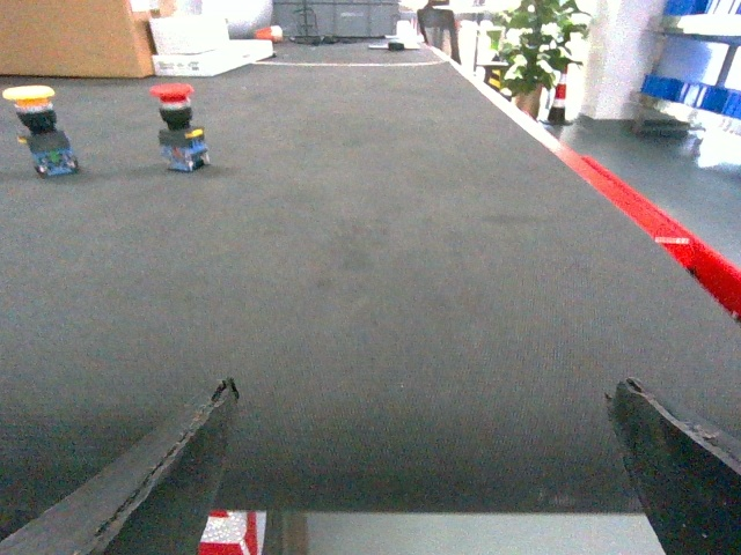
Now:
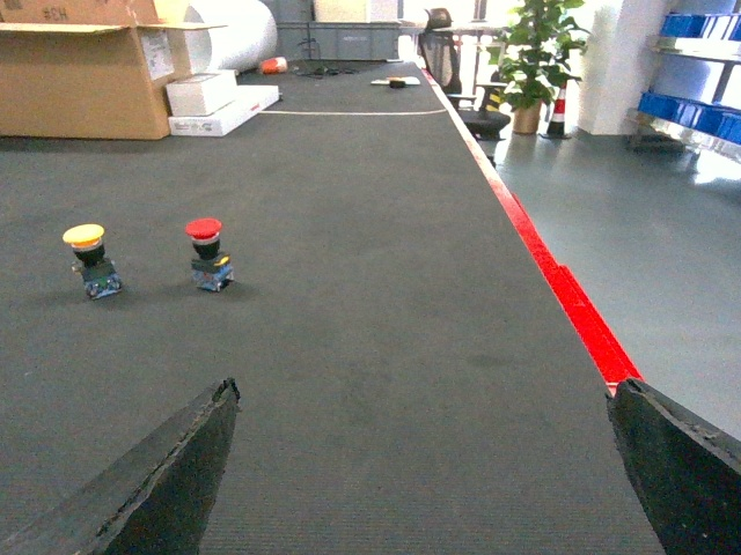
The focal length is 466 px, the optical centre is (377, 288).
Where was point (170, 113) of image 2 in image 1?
[154, 51]
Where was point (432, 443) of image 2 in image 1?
[442, 283]
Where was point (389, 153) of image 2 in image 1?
[388, 86]
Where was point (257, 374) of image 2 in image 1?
[228, 229]
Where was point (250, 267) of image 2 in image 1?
[230, 155]
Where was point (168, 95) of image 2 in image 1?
[152, 29]
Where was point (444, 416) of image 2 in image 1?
[456, 262]
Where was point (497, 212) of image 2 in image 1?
[506, 123]
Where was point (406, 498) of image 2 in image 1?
[411, 330]
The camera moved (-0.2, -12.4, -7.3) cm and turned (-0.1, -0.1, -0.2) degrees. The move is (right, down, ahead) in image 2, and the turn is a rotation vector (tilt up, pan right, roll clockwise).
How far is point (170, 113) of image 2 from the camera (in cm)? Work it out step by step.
Same point in image 1: (154, 51)
Lens distortion: small
With the camera's turn undone = (154, 51) rotated by (0.1, 0.1, 0.2) degrees = (156, 49)
Shift in y = 49 - 113 = -64 px
Pixels from centre = 49 - 288 = -239 px
Depth = (focal length · move down - pixels from centre · move ahead) / shift = (466 · (-12.4) - (-239) · (-7.3)) / (-64) = (-5778.4 - 1744.7) / (-64) = -7523.1 / (-64) = 117.5 cm
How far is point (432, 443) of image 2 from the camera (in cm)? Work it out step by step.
Same point in image 1: (442, 283)
Lens distortion: small
With the camera's turn undone = (442, 283) rotated by (0.1, 0.1, 0.2) degrees = (443, 282)
Shift in y = 282 - 443 = -161 px
Pixels from centre = 282 - 288 = -6 px
Depth = (focal length · move down - pixels from centre · move ahead) / shift = (466 · (-12.4) - (-6) · (-7.3)) / (-161) = (-5778.4 - 43.8) / (-161) = -5822.2 / (-161) = 36.2 cm
